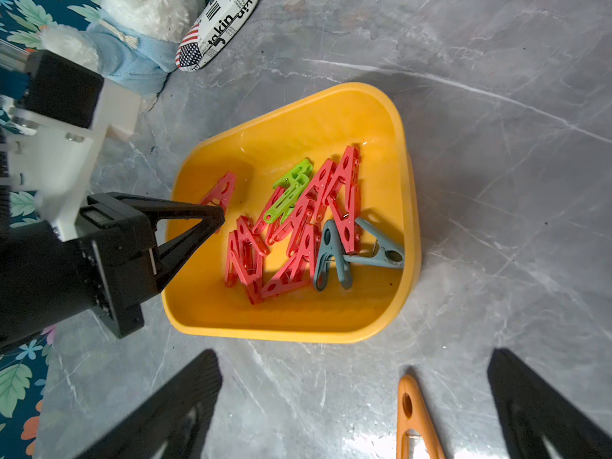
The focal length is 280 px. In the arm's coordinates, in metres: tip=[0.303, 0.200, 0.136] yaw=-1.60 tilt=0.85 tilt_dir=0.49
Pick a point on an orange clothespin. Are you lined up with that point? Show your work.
Orange clothespin: pixel (413, 414)
Spot straight below the gripper: (433, 322)
Error right in the picture ≈ -0.013 m
Error up in the picture ≈ -0.053 m
Picture right, in the arm's axes = (cos(yaw), sin(yaw)) = (cos(-1.60), sin(-1.60)) = (-0.029, -1.000)
Picture up, in the arm's axes = (-sin(yaw), cos(yaw)) = (1.000, -0.029)
Move = error right · picture right + error up · picture up = -0.013 · (-0.029, -1.000) + (-0.053) · (1.000, -0.029) = (-0.053, 0.015) m
Goal = tip + move = (0.303, 0.200) + (-0.053, 0.015) = (0.250, 0.215) m
Length of the move = √((-0.053)² + 0.015²) = 0.055 m
Lined up (within 0.02 m)? 0.055 ≥ 0.02, so no
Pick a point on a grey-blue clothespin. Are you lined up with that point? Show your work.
Grey-blue clothespin: pixel (389, 256)
Spot straight below the gripper: (433, 322)
Error right in the picture ≈ -0.029 m
Error up in the picture ≈ 0.044 m
Picture right, in the arm's axes = (cos(yaw), sin(yaw)) = (cos(-1.60), sin(-1.60)) = (-0.029, -1.000)
Picture up, in the arm's axes = (-sin(yaw), cos(yaw)) = (1.000, -0.029)
Move = error right · picture right + error up · picture up = -0.029 · (-0.029, -1.000) + 0.044 · (1.000, -0.029) = (0.045, 0.028) m
Goal = tip + move = (0.303, 0.200) + (0.045, 0.028) = (0.348, 0.228) m
Length of the move = √(0.045² + 0.028²) = 0.053 m
Lined up (within 0.02 m)? 0.053 ≥ 0.02, so no
